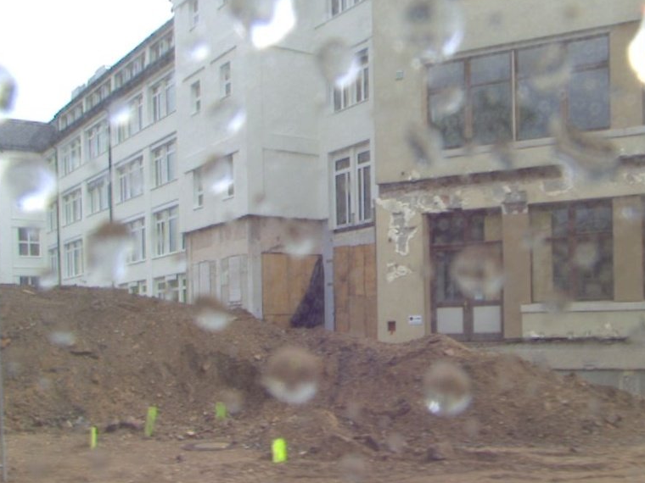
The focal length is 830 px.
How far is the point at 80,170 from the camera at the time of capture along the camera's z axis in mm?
66700

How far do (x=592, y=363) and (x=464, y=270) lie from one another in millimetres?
4347

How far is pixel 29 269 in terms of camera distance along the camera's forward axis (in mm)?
73599

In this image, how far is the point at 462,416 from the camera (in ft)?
37.0

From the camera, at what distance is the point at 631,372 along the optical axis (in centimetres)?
2072

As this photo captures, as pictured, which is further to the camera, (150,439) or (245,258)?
(245,258)

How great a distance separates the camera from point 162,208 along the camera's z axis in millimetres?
52543

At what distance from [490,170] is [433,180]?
1709 mm

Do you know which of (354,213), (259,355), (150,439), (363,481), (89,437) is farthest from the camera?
(354,213)

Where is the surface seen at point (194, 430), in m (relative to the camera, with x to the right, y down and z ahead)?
(-1.84, 2.63, 11.90)

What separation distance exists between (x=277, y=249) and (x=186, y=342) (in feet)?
69.8

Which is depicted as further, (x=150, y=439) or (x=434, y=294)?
(x=434, y=294)

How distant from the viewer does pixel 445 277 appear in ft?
92.8

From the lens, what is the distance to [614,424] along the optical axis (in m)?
11.0

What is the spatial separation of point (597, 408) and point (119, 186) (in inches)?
2040

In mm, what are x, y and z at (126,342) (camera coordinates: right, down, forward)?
(-3376, 1692, 14477)

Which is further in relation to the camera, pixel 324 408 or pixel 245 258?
pixel 245 258

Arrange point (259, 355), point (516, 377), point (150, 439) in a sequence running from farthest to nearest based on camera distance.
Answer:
point (259, 355) → point (516, 377) → point (150, 439)

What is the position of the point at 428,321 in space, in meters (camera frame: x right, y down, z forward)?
(3.03, 2.19, 23.54)

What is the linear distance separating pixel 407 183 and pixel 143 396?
12.6 metres

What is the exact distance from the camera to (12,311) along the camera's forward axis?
14.4 m

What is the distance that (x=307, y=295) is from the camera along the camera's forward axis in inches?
1421

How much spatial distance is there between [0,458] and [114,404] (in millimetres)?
3558
